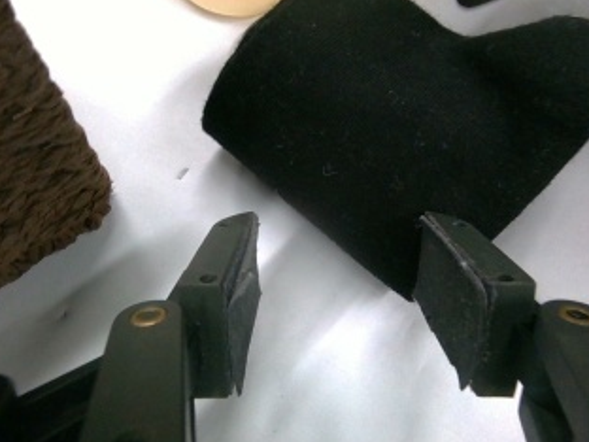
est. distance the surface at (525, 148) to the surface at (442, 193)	34 millimeters.
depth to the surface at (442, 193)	98 millimeters.
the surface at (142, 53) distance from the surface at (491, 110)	124 millimeters.
